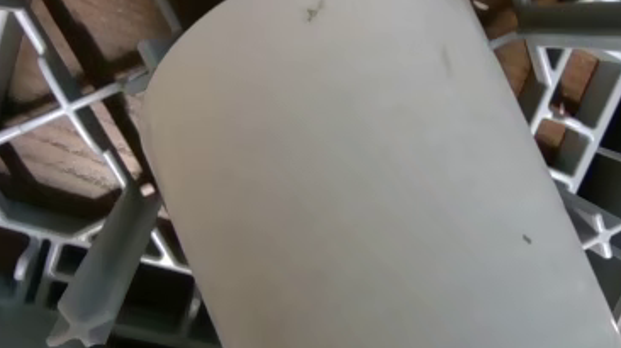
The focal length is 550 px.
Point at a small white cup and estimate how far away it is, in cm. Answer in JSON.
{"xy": [375, 199], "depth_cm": 7.7}
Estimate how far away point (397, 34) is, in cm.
8.3
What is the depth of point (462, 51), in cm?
8.8
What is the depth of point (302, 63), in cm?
8.0
